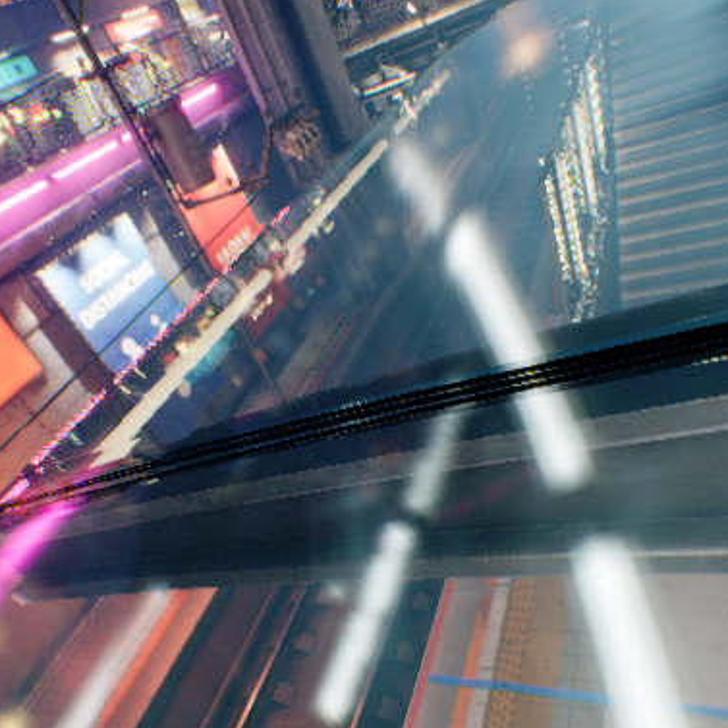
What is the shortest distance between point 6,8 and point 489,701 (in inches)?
1085

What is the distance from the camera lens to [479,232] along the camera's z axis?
24.5 m

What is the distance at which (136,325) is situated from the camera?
43.5 ft

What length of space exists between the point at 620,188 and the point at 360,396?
46.4 feet

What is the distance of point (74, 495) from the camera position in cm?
176

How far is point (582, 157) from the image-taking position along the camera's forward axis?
11280 mm

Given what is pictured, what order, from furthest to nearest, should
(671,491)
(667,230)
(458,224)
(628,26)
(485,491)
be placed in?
(458,224), (628,26), (667,230), (485,491), (671,491)

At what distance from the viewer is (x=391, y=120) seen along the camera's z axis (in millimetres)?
5838

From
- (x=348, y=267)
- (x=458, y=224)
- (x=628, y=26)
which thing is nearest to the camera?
(x=628, y=26)

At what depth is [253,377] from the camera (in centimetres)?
1754

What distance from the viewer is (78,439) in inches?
99.7

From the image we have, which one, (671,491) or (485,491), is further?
(485,491)

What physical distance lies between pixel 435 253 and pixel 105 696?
698 inches

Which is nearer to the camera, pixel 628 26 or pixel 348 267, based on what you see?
pixel 628 26

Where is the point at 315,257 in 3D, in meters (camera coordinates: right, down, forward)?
(-1.61, -3.43, 21.35)

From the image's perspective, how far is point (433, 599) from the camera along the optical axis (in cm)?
1067

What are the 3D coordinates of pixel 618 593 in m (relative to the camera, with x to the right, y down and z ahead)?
(3.50, 3.17, 8.12)

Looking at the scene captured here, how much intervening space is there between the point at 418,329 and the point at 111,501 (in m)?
18.8

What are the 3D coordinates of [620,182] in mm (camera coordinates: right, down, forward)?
(5593, -3849, 14024)

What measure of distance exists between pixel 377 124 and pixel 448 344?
43.0ft

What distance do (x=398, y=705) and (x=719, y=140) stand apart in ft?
41.5

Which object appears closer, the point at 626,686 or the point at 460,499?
the point at 460,499

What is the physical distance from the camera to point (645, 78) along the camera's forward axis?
1440 centimetres
